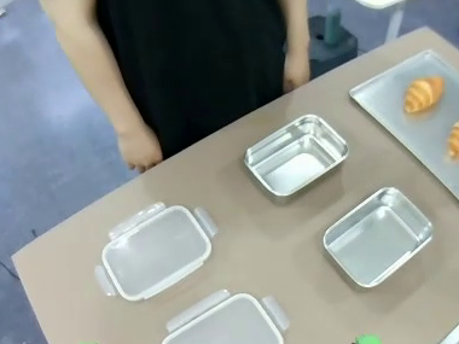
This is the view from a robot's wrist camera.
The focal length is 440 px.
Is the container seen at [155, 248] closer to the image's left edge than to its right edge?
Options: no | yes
yes

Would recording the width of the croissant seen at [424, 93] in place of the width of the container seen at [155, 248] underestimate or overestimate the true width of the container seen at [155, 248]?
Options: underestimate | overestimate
underestimate

